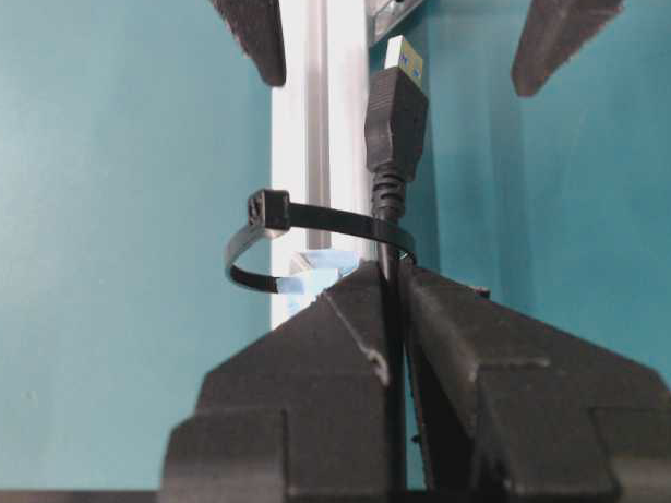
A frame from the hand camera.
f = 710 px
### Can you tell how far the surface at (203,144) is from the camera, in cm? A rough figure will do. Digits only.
24

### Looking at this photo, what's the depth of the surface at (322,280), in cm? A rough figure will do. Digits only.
19

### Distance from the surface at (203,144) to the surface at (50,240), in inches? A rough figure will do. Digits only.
2

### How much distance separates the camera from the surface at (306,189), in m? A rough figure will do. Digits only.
0.21

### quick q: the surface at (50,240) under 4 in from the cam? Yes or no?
no

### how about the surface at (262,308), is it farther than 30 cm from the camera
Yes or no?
no

